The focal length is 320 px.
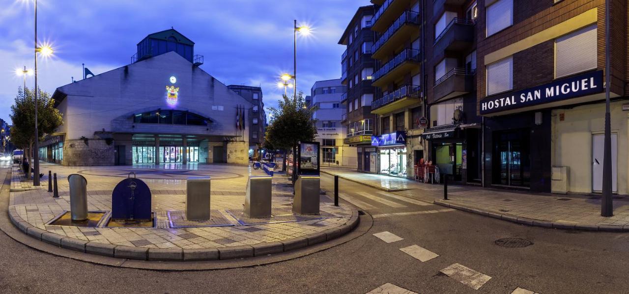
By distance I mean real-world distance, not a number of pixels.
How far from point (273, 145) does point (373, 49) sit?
47.1ft

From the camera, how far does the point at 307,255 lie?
542 cm

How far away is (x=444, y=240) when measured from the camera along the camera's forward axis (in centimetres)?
633

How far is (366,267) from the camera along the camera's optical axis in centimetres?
481

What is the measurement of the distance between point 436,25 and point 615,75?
458 inches

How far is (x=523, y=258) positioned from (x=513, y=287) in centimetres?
140

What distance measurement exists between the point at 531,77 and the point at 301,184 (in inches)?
427

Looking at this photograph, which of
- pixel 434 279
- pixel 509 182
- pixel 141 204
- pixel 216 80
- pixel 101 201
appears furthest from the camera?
pixel 216 80

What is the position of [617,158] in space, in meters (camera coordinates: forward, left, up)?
(11.30, -10.60, -0.40)

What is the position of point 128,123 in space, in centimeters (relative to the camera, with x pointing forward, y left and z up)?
(3753, 2154, 277)

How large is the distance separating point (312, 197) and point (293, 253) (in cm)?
305

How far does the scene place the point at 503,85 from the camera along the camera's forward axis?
14.5m

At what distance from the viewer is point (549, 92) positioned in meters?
11.7

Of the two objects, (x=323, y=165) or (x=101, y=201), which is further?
(x=323, y=165)

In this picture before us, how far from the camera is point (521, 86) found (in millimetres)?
13469

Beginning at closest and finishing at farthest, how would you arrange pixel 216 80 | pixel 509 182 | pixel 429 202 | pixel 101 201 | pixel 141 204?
pixel 141 204, pixel 101 201, pixel 429 202, pixel 509 182, pixel 216 80

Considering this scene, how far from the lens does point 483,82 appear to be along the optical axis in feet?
51.4

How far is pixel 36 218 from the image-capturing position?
7129 millimetres

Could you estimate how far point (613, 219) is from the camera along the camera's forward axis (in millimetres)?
7754

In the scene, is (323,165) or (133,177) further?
(323,165)

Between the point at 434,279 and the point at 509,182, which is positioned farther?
the point at 509,182

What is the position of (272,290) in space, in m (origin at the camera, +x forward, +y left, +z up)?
(3.98, 0.52, -1.77)

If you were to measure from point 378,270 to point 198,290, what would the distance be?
2444 mm
